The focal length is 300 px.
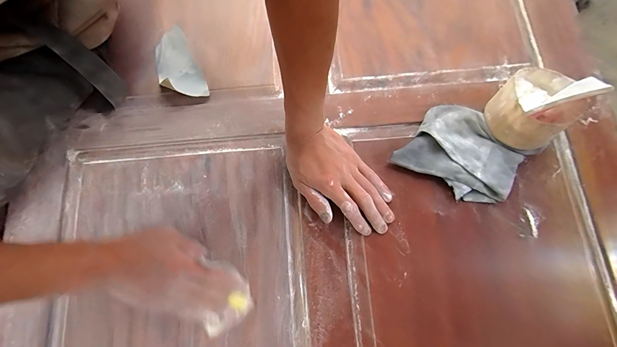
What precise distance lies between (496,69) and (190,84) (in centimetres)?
47.8

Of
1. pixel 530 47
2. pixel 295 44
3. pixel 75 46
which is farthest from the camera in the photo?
pixel 530 47

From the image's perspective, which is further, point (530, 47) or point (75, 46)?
point (530, 47)

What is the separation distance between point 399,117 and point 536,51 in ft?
0.799

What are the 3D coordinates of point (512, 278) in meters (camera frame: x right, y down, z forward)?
(0.269, 0.138, 0.390)

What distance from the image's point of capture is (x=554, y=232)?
400 millimetres

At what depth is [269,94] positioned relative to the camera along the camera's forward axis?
466 millimetres

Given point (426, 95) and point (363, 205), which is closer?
point (363, 205)

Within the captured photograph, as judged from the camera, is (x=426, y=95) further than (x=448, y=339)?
Yes

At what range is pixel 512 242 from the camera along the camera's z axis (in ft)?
1.313

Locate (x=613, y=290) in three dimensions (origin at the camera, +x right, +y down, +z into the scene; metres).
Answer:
(0.391, 0.150, 0.379)

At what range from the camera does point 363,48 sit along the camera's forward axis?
0.479 m

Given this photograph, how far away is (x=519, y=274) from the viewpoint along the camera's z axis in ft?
1.279

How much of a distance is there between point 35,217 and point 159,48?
1.001ft

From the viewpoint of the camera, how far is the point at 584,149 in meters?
0.428

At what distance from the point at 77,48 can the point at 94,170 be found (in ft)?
0.548

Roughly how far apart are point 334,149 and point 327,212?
0.086 metres

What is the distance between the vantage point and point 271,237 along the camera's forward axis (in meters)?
0.409

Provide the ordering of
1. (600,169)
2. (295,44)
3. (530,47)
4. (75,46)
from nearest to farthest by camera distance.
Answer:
(295,44), (75,46), (600,169), (530,47)

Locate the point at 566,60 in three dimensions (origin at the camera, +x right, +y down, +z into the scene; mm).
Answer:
(392, -171, 454)

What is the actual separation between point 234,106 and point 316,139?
150mm

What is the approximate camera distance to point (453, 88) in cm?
46.0

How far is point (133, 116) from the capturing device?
1.509ft
